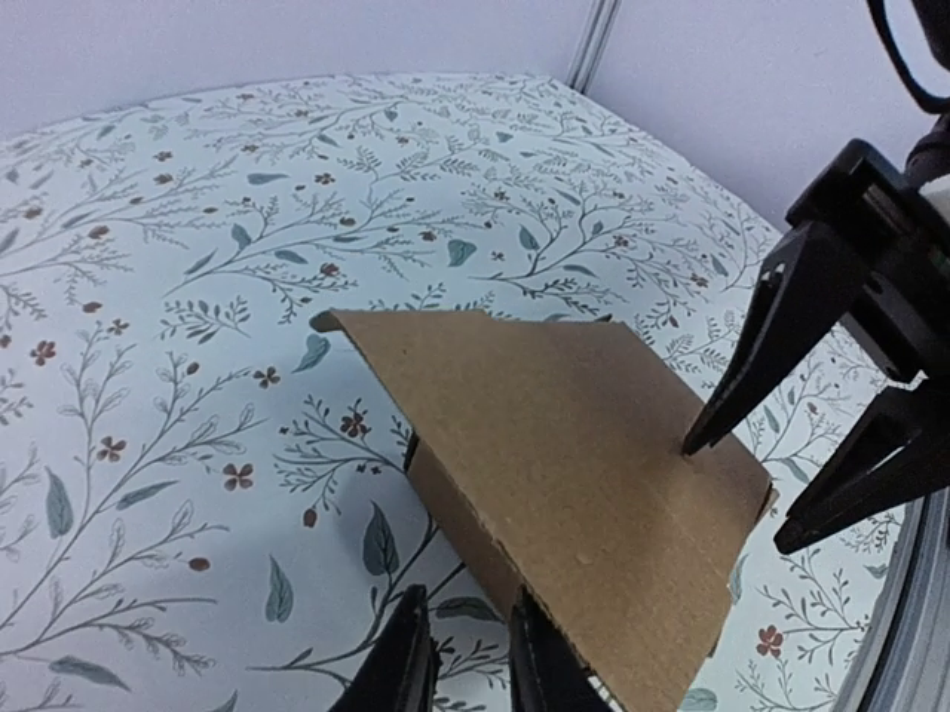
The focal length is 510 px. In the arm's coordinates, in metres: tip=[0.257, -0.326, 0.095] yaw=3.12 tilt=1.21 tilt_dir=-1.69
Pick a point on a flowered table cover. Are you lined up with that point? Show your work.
Flowered table cover: pixel (215, 530)
Where the gripper would land, going straight down: (406, 667)
Offset right in the picture ≈ -0.080 m
Offset up in the picture ≈ 0.042 m
Picture right, in the arm's axes = (cos(yaw), sin(yaw)) = (cos(3.12), sin(3.12)) = (-1.000, 0.022)
Picture up, in the arm's axes = (-sin(yaw), cos(yaw)) = (-0.022, -1.000)
Move = offset right * picture right + offset up * picture up = -0.080 * (-1.000, 0.022) + 0.042 * (-0.022, -1.000) = (0.079, -0.044) m
New position = tip + move = (0.257, -0.326) + (0.079, -0.044) = (0.336, -0.370) m
Length of the move = sqrt(0.079^2 + (-0.044)^2) = 0.090 m
Lined up (within 0.02 m)? 0.090 >= 0.02, so no
